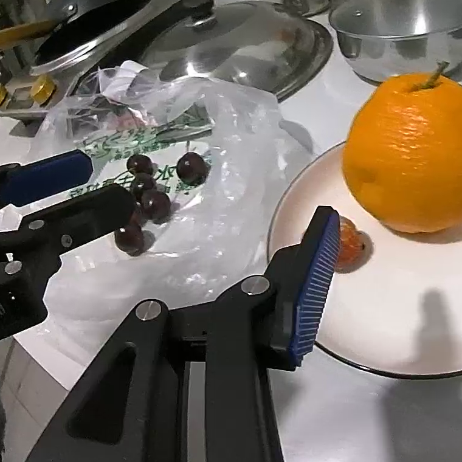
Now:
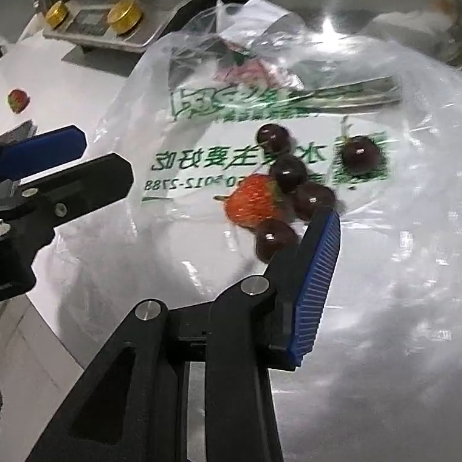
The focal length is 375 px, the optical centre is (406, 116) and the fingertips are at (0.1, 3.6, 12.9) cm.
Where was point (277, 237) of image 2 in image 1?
[128, 235]
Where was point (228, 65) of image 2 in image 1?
[113, 116]
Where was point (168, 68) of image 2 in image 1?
[68, 125]
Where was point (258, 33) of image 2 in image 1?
[125, 88]
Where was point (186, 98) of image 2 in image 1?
[88, 146]
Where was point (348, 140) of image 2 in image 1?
[182, 157]
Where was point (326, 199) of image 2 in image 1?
[161, 202]
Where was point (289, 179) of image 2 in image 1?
[140, 191]
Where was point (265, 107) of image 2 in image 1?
[138, 144]
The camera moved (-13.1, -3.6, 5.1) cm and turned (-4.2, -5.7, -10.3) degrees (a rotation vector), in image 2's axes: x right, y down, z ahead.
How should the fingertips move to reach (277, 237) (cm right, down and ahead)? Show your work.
Match in image 1: (128, 235)
Lens distortion: too large to triangulate
Estimated depth ≈ 19.2 cm
Right of the camera ≈ -7.2 cm
Down from the camera ≈ 6.8 cm
Offset = (right, down, depth) - fingertips = (-7.2, 6.8, 19.2) - (0.1, 3.6, 12.9) = (-7.3, 3.2, 6.3) cm
Would closing now pinch that exact spot? no
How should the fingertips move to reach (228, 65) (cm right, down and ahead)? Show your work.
Match in image 1: (113, 116)
Lens distortion: too large to triangulate
Estimated depth ≈ 30.3 cm
Right of the camera ≈ -15.8 cm
Down from the camera ≈ -4.5 cm
Offset = (right, down, depth) - fingertips = (-15.8, -4.5, 30.3) - (0.1, 3.6, 12.9) = (-15.9, -8.1, 17.4) cm
Would closing now pinch that exact spot? no
